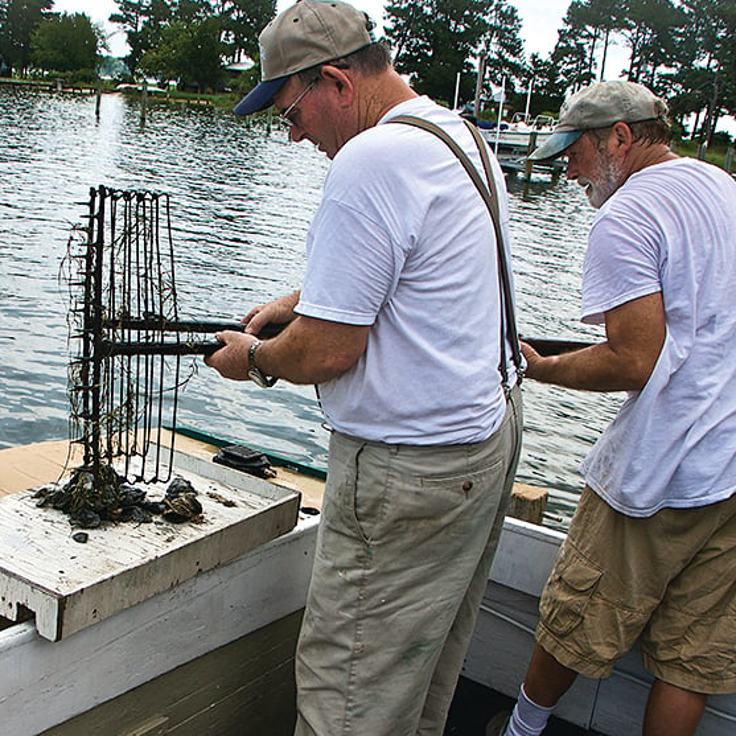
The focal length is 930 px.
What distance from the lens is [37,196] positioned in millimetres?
23614

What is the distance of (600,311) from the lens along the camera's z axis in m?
2.48

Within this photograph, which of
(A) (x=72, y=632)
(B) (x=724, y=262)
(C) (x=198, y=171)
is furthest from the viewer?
(C) (x=198, y=171)

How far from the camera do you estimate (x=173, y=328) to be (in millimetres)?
2448

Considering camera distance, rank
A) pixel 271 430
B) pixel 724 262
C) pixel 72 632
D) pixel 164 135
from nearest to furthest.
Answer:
pixel 72 632 → pixel 724 262 → pixel 271 430 → pixel 164 135

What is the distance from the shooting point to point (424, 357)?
2.03 meters

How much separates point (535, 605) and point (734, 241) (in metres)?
1.50

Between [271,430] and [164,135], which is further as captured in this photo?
[164,135]

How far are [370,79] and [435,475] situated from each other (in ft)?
3.01

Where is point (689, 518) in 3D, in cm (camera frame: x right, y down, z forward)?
(88, 41, 260)

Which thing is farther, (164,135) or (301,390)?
(164,135)

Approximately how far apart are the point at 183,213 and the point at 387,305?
2189 cm

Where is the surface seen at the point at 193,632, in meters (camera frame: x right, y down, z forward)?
(-0.47, 0.71, 2.49)

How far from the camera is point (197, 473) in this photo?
2.95 metres

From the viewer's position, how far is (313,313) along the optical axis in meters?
1.93

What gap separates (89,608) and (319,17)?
1419mm

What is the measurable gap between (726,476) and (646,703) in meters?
0.86

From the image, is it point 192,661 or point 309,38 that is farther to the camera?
point 192,661

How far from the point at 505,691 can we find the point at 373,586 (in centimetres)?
154

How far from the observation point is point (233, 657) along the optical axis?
2.70 metres

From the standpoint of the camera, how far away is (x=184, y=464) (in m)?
3.01

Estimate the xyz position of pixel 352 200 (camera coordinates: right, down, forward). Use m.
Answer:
(-0.03, -0.34, 1.89)

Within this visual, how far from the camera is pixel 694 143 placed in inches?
2825
